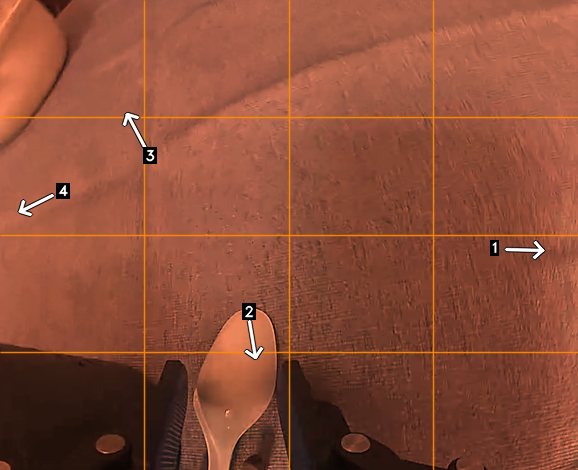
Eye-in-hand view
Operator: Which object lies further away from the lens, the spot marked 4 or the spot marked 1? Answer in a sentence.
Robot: Given the spot marked 4 and the spot marked 1, the farther one from the lens is the spot marked 4.
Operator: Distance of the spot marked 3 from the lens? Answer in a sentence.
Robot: The camera sees the spot marked 3 at a depth of 218 mm.
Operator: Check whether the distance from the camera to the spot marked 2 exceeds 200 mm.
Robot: no
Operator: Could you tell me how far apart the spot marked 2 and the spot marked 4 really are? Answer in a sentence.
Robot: The distance from the spot marked 2 to the spot marked 4 is 228 mm.
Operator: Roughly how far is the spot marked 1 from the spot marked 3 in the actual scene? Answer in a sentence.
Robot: The estimated distance from the spot marked 3 to the spot marked 1 is 228 mm.
